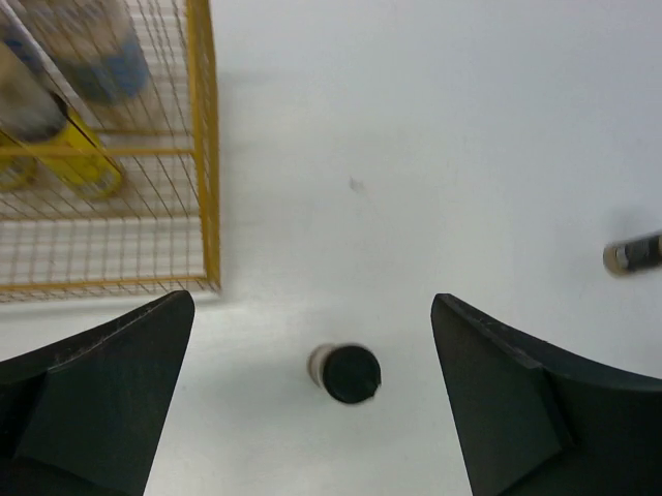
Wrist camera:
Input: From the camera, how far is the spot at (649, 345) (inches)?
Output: Roughly 16.5 inches
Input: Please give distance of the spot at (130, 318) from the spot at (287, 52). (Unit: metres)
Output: Roughly 0.383 metres
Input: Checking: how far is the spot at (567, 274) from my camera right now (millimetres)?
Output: Roughly 421 millimetres
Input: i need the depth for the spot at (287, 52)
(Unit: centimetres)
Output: Roughly 41.8 centimetres
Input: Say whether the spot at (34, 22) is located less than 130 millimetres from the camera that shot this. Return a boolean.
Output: False
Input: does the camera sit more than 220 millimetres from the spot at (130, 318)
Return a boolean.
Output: False
